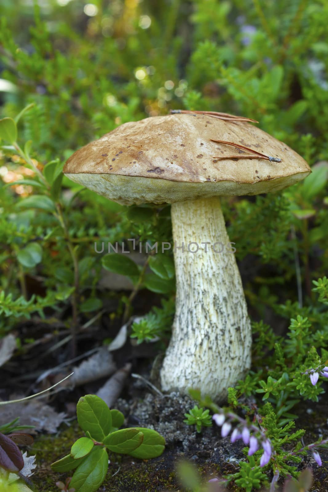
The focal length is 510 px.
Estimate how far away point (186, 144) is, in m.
0.240
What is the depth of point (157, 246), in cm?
30.3
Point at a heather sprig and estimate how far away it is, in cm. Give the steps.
Pixel: (245, 434)
Edges: (215, 413), (271, 454)
Span in pixels = sqrt((271 - 215)^2 + (454 - 413)^2) = 69 px
Real span ≈ 2.7 cm
Depth = focal length * real span / span in pixels = 510 * 2.7 / 69 = 20.0 cm
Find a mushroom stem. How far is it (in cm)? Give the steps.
Pixel: (206, 304)
Edges: (202, 200), (214, 399)
Span in pixels = sqrt((214 - 202)^2 + (399 - 200)^2) = 199 px
Real span ≈ 11.0 cm
Depth = focal length * real span / span in pixels = 510 * 11.0 / 199 = 28.2 cm
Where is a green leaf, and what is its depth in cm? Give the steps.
Pixel: (94, 417)
Edges: (85, 395), (104, 438)
Span in pixels = sqrt((104 - 85)^2 + (438 - 395)^2) = 47 px
Real span ≈ 2.2 cm
Depth = focal length * real span / span in pixels = 510 * 2.2 / 47 = 23.9 cm
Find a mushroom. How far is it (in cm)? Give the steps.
Pixel: (195, 228)
Edges: (172, 115), (223, 399)
Span in pixels = sqrt((223 - 172)^2 + (399 - 115)^2) = 289 px
Real span ≈ 14.9 cm
Depth = focal length * real span / span in pixels = 510 * 14.9 / 289 = 26.3 cm
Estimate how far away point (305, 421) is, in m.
0.274
